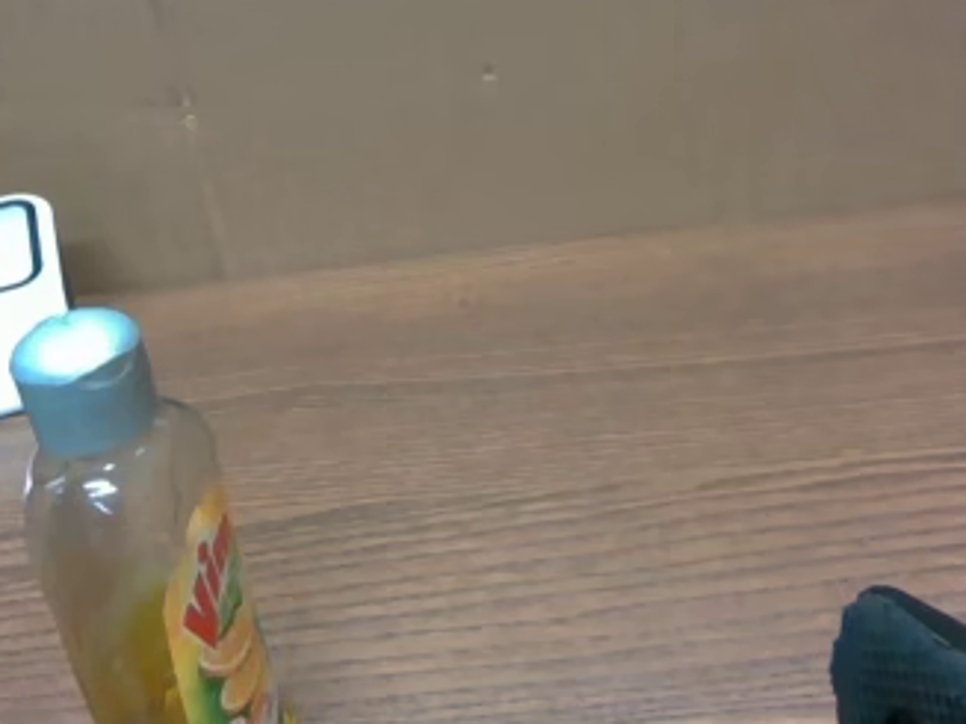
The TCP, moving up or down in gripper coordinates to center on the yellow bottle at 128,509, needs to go 7 cm down.
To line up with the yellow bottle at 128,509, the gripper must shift left.
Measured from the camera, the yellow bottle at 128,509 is 23 cm away.
